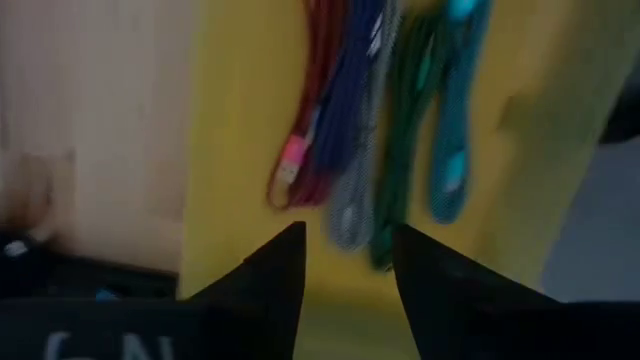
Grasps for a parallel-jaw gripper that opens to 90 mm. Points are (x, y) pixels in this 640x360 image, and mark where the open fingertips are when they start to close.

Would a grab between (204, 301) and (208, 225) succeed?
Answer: Yes

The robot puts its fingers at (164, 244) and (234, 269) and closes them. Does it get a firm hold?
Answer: Yes

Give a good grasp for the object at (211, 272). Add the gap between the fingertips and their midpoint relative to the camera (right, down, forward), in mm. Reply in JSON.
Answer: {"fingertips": [[175, 243], [216, 285]], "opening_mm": 38, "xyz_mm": [-80, 52, 204]}

